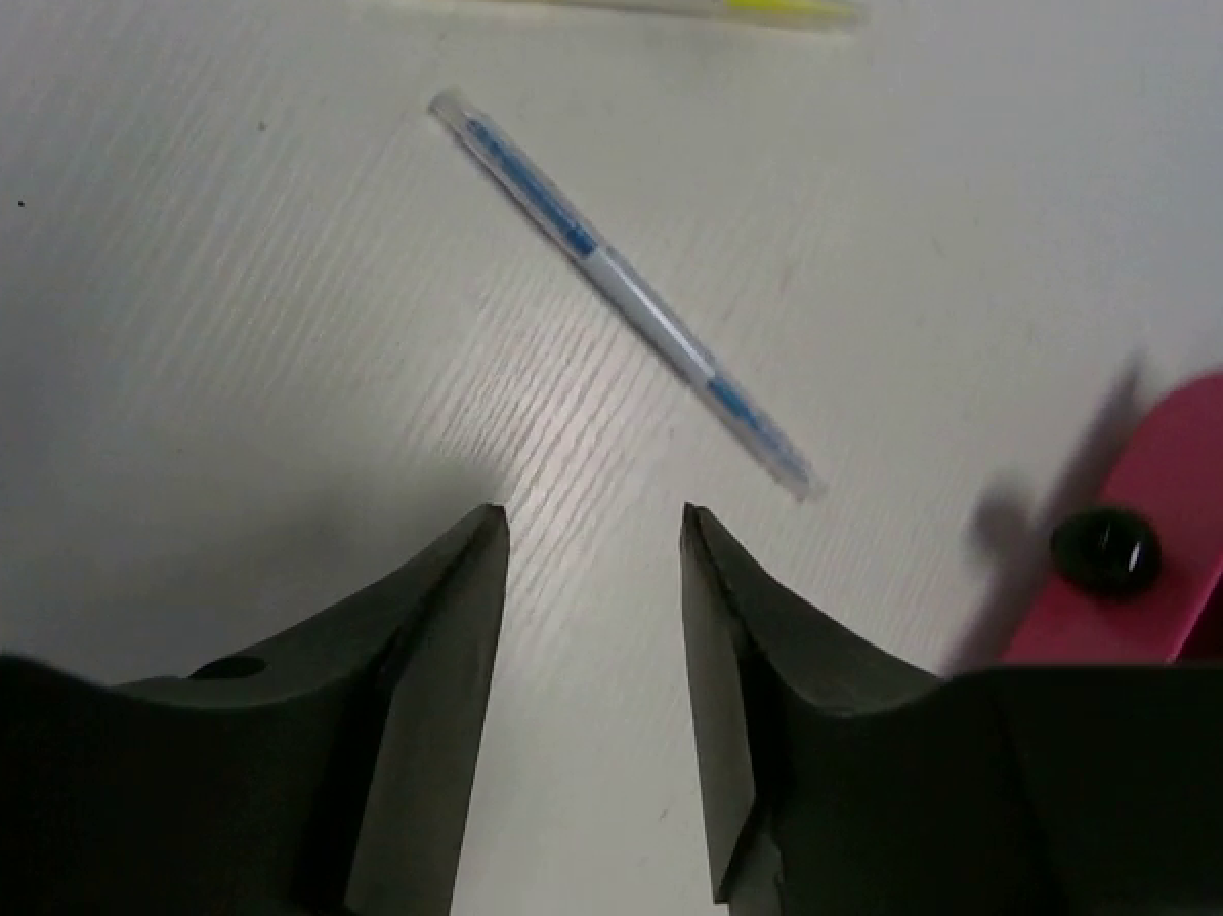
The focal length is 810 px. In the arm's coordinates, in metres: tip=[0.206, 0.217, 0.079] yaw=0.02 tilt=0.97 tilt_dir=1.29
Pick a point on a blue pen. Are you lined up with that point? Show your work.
Blue pen: pixel (609, 271)
Going straight down, the gripper lands at: (501, 502)
Offset right in the image ≈ 0.027 m
Offset up in the image ≈ 0.062 m
Image right, in the arm's axes = (cos(yaw), sin(yaw)) = (cos(0.02), sin(0.02)) = (1.000, 0.020)
Image up, in the arm's axes = (-sin(yaw), cos(yaw)) = (-0.020, 1.000)
Move = offset right × image right + offset up × image up = 0.027 × (1.000, 0.020) + 0.062 × (-0.020, 1.000) = (0.026, 0.063) m
Target = tip + move = (0.206, 0.217) + (0.026, 0.063) = (0.232, 0.280) m
Length of the move = √(0.026² + 0.063²) = 0.068 m
Lined up (within 0.02 m)? 0.068 ≥ 0.02, so no
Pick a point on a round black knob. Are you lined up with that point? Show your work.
Round black knob: pixel (1105, 548)
Going straight down, the gripper lands at: (501, 502)
Offset right in the image ≈ 0.176 m
Offset up in the image ≈ -0.015 m
Image right, in the arm's axes = (cos(yaw), sin(yaw)) = (cos(0.02), sin(0.02)) = (1.000, 0.020)
Image up, in the arm's axes = (-sin(yaw), cos(yaw)) = (-0.020, 1.000)
Move = offset right × image right + offset up × image up = 0.176 × (1.000, 0.020) + (-0.015) × (-0.020, 1.000) = (0.176, -0.011) m
Target = tip + move = (0.206, 0.217) + (0.176, -0.011) = (0.382, 0.206) m
Length of the move = √(0.176² + (-0.011)²) = 0.176 m
Lined up (within 0.02 m)? 0.176 ≥ 0.02, so no
